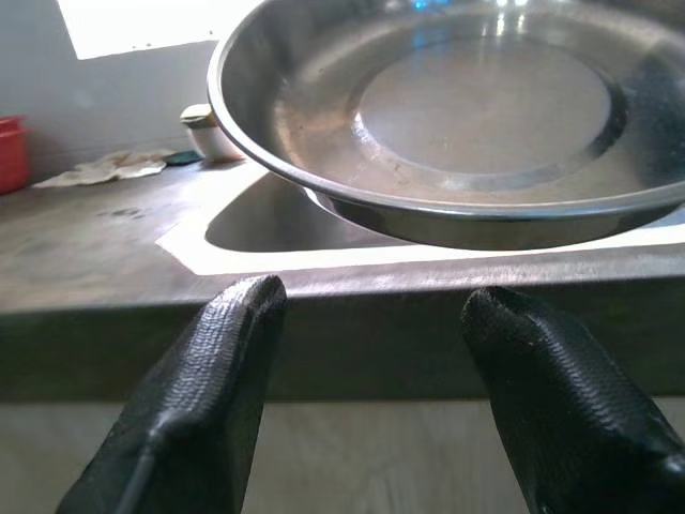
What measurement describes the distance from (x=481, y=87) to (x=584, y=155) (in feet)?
0.17

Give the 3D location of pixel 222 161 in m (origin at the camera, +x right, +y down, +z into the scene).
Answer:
(-0.201, -0.155, 0.709)

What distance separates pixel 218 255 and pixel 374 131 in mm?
188

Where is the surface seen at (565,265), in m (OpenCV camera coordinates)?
(0.118, 0.004, 0.232)

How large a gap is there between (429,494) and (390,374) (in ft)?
0.45

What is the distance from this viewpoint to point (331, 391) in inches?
10.69

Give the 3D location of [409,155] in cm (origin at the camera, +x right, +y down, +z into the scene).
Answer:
(2.3, -3.6, 15.7)

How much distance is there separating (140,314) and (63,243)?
0.20 metres

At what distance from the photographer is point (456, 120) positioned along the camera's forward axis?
0.17 m

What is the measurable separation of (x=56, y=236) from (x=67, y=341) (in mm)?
203

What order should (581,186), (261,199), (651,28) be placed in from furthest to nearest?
(261,199)
(651,28)
(581,186)

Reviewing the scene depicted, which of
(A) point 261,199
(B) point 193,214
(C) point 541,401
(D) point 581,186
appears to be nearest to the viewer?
(C) point 541,401

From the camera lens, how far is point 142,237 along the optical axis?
391 millimetres

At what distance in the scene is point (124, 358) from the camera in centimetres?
28.4

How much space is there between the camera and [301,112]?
0.18 m

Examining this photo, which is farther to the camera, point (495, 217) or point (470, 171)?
point (470, 171)

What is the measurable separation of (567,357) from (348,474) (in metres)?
0.31

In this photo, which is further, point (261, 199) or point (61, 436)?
point (261, 199)

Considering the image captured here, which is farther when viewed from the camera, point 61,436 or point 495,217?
point 61,436

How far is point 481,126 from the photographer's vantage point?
161 millimetres

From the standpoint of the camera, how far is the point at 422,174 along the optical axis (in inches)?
5.90

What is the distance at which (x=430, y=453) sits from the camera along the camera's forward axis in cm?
30.9

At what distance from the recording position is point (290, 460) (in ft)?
1.09
